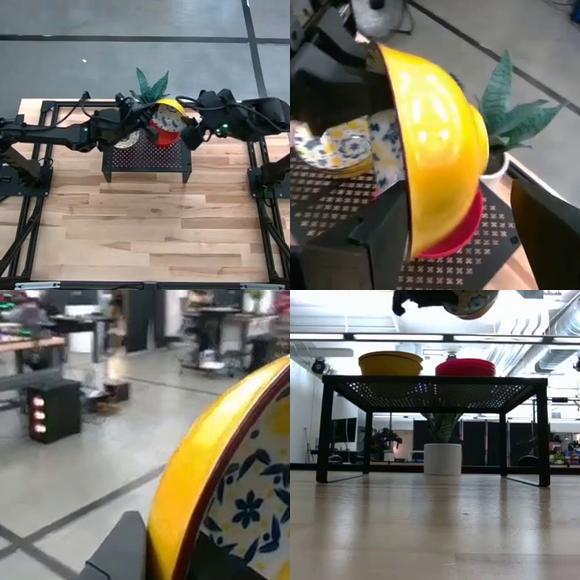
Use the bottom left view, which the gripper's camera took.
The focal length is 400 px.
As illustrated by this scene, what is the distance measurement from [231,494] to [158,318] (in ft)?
18.558

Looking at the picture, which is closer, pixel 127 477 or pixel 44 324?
pixel 127 477

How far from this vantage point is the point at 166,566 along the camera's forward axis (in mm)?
81

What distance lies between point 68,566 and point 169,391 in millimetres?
3660

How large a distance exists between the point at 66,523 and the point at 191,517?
2.447m

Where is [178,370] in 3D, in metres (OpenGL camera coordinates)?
(0.482, 0.936, -6.012)

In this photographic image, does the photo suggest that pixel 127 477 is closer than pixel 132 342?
Yes

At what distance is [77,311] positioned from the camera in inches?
171.48

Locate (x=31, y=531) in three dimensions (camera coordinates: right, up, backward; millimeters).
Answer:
(-670, -573, -2315)

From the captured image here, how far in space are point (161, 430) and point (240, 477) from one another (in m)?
3.936

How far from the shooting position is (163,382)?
5.652 meters

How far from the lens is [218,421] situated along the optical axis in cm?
9.1

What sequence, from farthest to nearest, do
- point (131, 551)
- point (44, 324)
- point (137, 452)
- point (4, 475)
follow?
point (44, 324)
point (137, 452)
point (4, 475)
point (131, 551)

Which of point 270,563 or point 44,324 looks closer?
point 270,563

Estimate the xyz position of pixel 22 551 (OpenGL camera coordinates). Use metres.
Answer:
(-0.666, -0.638, -2.125)

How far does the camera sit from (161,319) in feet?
18.252

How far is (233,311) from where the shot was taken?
5142 mm

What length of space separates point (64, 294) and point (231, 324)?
2231 millimetres

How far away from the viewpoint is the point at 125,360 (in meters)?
5.659

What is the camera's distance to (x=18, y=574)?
6.386 feet

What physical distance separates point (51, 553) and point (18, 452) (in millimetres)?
1527

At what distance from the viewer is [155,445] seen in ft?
12.107

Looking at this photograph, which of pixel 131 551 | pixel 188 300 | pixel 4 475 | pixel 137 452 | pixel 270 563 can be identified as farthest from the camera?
pixel 188 300
